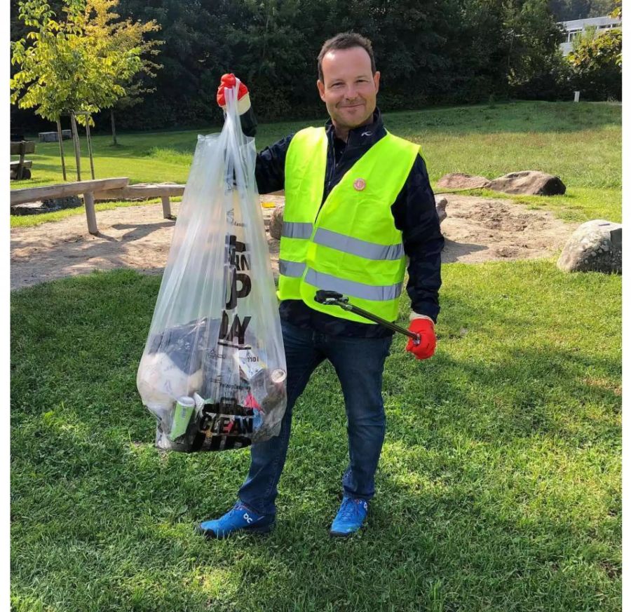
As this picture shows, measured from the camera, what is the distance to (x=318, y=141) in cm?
209

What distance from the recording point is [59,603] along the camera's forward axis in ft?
6.50

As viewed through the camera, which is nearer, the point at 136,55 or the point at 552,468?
the point at 552,468

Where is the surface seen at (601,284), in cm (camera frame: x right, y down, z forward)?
(267, -20, 552)

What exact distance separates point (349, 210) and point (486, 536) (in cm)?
139

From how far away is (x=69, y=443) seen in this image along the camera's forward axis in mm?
2879

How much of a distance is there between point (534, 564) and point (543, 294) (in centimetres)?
351

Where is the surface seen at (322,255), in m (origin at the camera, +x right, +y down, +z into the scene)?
(0.02, -0.17, 2.04)

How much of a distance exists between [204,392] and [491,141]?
19832 mm

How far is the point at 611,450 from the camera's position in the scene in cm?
294

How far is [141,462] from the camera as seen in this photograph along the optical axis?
2734 mm

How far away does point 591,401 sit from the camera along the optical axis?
340cm

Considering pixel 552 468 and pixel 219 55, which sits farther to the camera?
pixel 219 55

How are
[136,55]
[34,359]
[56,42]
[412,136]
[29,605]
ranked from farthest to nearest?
[412,136]
[136,55]
[56,42]
[34,359]
[29,605]

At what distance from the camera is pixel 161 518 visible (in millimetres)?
2395

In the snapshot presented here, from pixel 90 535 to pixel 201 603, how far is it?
0.58 m

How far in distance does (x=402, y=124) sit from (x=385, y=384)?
85.2ft

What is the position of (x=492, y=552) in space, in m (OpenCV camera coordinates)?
(0.67, 0.93, 2.25)

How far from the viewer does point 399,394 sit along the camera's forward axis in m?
3.43

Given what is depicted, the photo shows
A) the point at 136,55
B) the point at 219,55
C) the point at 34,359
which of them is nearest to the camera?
the point at 34,359

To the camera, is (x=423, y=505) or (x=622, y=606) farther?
(x=423, y=505)

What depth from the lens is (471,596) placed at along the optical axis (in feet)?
6.73

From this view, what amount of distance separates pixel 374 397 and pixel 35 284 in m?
4.29
